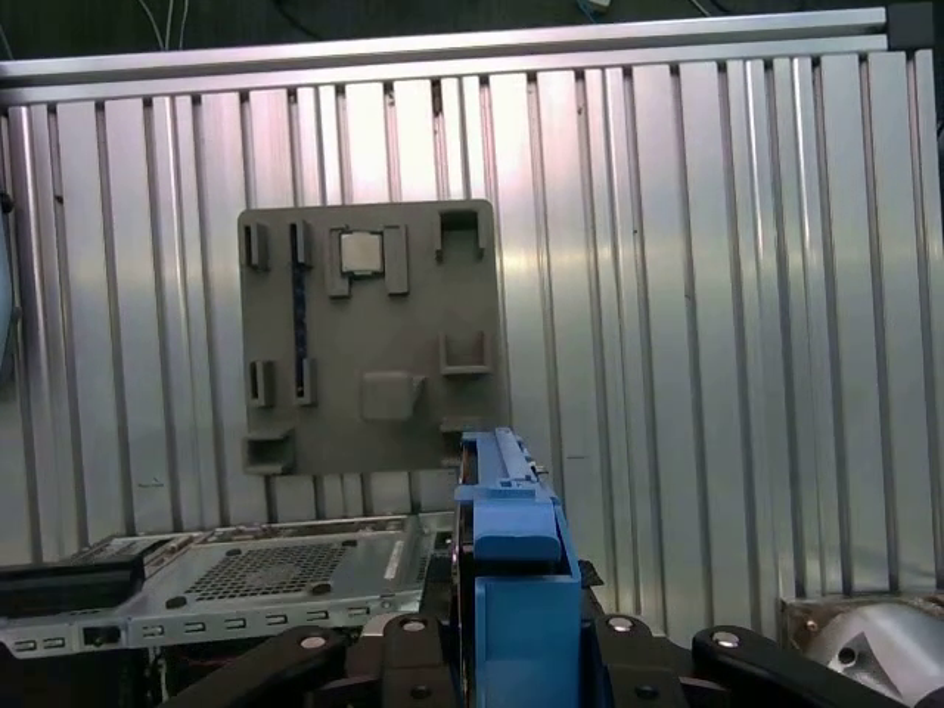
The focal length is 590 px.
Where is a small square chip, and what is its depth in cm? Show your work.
Pixel: (360, 250)
Edges: (361, 232), (361, 276)
Apparent span = 276 - 232 = 44 px
Physical span ~ 3.6 cm
Depth = focal length * physical span / apparent span = 590 * 3.6 / 44 = 48.3 cm
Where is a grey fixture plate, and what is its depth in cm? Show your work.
Pixel: (400, 316)
Edges: (367, 205), (378, 470)
Apparent span = sqrt((378 - 367)**2 + (470 - 205)**2) = 265 px
Physical span ~ 21.7 cm
Depth = focal length * physical span / apparent span = 590 * 21.7 / 265 = 48.3 cm
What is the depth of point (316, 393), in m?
0.47
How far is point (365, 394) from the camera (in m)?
0.34
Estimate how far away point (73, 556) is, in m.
0.44
